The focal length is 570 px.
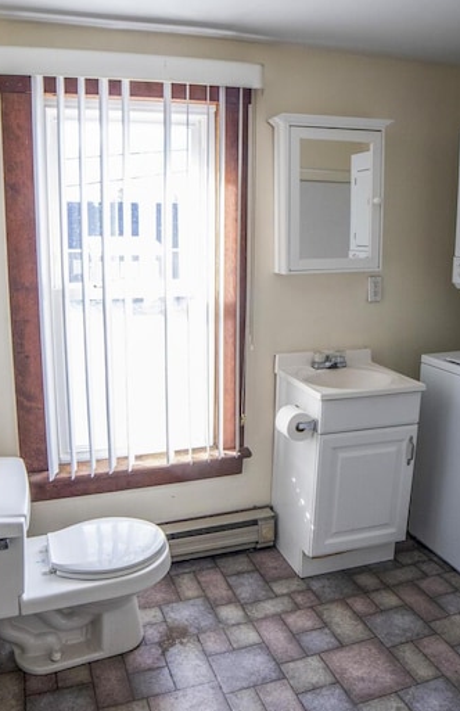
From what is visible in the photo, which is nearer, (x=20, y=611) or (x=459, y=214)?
(x=20, y=611)

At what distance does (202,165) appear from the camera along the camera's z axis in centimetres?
228

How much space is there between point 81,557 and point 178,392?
0.80m

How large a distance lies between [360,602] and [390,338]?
47.9 inches

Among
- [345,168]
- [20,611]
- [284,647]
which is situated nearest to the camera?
[20,611]

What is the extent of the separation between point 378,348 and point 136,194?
1.41 meters

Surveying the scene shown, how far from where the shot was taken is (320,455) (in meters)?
2.32

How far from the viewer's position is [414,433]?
8.05ft

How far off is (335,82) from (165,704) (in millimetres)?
2496

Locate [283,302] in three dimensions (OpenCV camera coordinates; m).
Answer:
(0.24, -0.24, 2.59)

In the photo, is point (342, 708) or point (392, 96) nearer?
point (342, 708)

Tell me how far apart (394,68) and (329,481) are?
1863 mm

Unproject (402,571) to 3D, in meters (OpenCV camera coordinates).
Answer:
(0.76, 0.95, 2.58)

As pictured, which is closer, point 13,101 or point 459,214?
point 13,101

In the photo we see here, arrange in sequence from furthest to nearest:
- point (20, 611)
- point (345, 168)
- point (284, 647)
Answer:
point (345, 168) → point (284, 647) → point (20, 611)

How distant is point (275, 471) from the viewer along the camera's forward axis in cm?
270

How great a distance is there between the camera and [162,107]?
7.12 ft

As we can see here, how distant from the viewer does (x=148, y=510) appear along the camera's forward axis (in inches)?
99.7

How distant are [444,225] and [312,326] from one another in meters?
0.85

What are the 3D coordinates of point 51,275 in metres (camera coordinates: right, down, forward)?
(-0.69, -0.31, 2.15)

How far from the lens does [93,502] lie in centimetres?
242

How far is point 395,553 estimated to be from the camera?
8.89 feet

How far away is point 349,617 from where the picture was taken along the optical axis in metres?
2.27
